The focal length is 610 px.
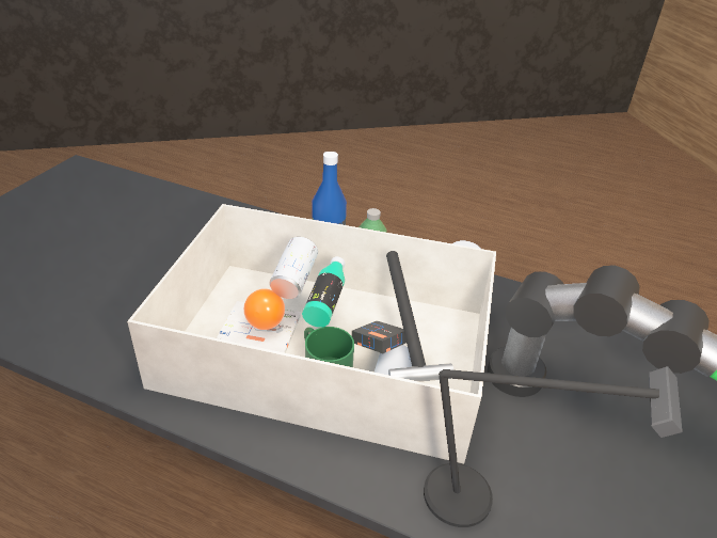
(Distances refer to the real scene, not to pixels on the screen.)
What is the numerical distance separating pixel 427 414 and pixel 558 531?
266mm

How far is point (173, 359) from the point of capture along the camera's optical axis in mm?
1063

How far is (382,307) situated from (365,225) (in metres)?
0.19

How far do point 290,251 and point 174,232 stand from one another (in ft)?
1.52

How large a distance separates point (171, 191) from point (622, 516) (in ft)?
4.39

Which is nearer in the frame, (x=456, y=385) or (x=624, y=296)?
(x=624, y=296)

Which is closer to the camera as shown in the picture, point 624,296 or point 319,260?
point 624,296

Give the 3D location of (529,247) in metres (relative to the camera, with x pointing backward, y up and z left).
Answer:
(-2.684, 0.096, -0.751)

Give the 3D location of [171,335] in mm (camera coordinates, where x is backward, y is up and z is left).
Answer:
(-1027, -113, 317)

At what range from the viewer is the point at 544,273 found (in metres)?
1.10

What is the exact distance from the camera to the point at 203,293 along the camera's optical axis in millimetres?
1315

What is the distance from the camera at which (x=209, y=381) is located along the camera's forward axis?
3.529 ft

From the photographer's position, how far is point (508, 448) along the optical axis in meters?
1.07

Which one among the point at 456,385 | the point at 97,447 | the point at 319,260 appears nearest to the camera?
the point at 456,385

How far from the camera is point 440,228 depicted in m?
2.76

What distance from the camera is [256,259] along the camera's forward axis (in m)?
1.41

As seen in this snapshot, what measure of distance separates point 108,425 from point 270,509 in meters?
0.58

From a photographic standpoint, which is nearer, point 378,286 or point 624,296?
point 624,296

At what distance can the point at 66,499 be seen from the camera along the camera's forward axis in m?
1.63

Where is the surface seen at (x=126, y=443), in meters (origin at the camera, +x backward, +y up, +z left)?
(-1.775, -0.512, 0.681)

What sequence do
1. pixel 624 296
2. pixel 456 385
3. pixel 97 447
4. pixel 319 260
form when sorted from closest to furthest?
pixel 624 296
pixel 456 385
pixel 319 260
pixel 97 447

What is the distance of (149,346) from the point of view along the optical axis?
3.469 ft

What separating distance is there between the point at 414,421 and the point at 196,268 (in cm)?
55.7
